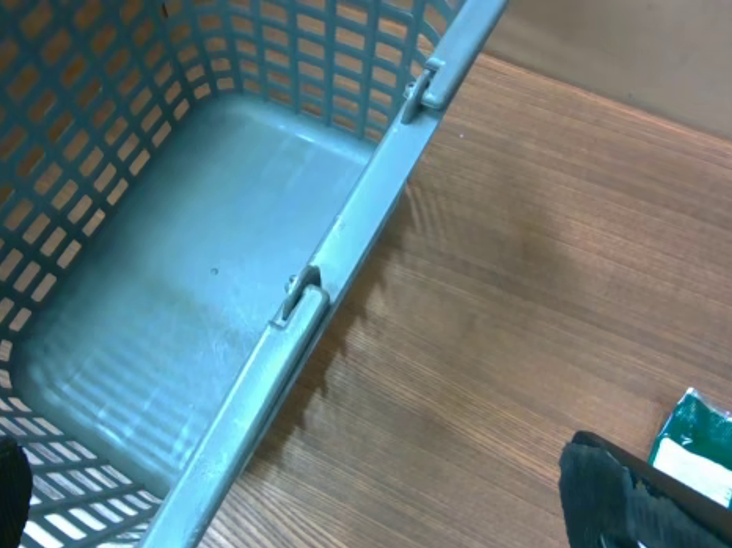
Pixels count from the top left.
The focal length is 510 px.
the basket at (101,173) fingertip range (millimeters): 413
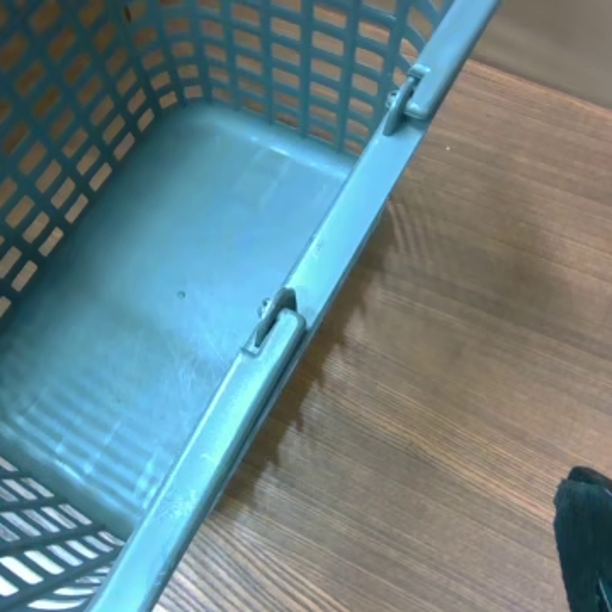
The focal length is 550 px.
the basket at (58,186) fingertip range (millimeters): 414
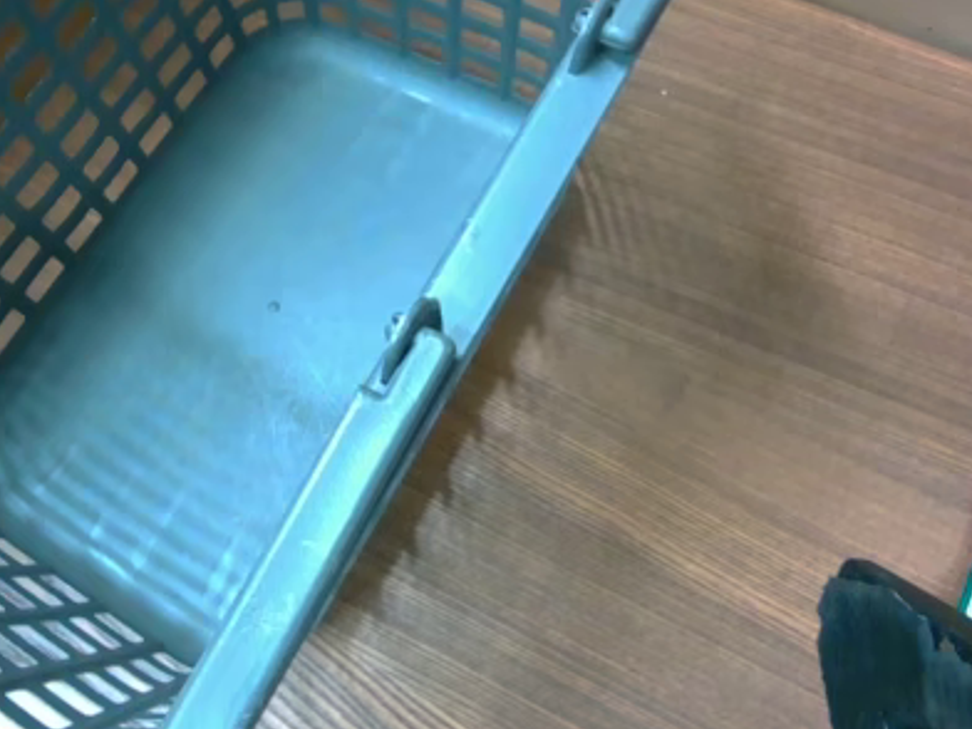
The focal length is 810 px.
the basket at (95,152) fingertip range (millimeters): 416
